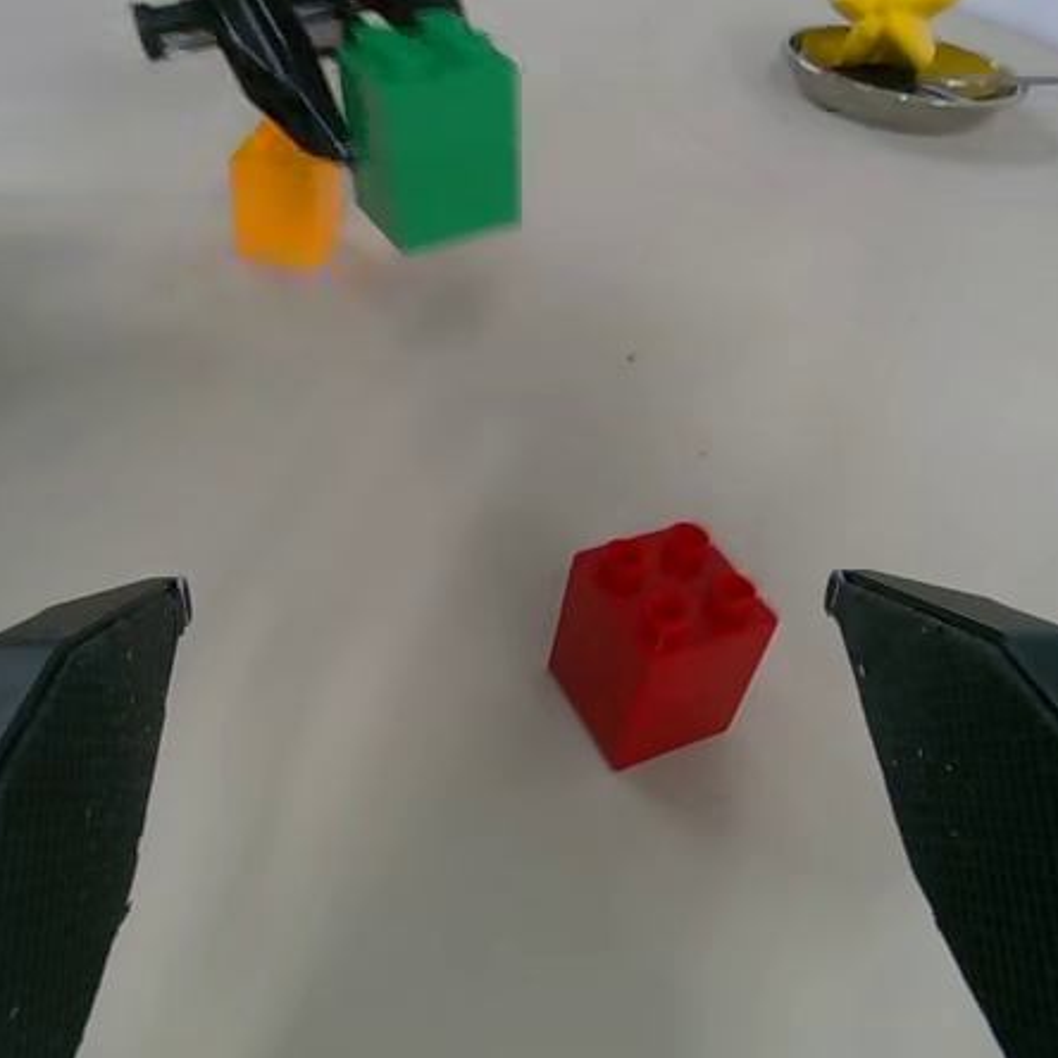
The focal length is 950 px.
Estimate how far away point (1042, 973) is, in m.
0.069
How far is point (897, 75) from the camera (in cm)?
55.6
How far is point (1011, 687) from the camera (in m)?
0.073
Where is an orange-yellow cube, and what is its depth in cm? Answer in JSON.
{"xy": [287, 194], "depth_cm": 33.2}
